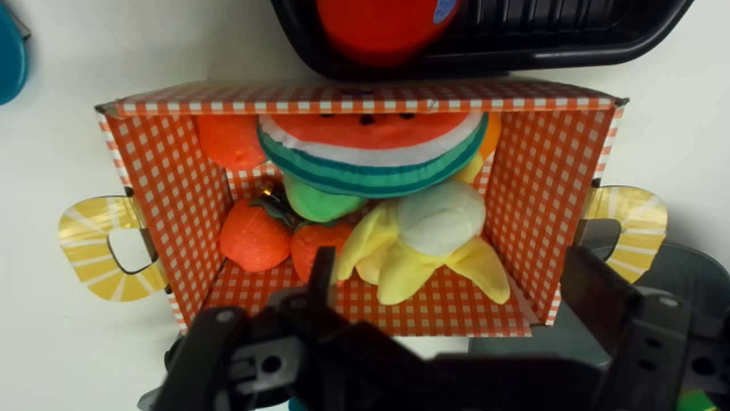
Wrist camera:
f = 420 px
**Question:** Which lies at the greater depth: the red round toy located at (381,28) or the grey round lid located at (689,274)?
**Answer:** The grey round lid.

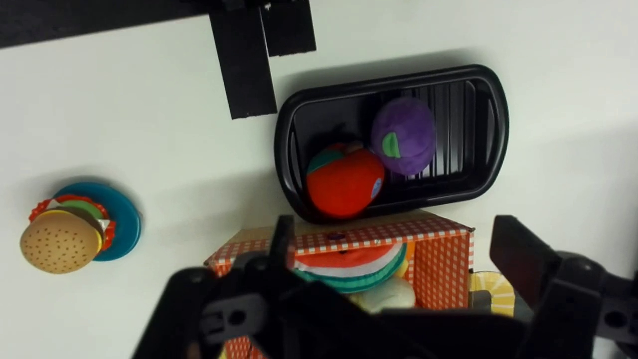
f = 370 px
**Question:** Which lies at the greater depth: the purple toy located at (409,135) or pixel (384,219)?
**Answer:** Pixel (384,219).

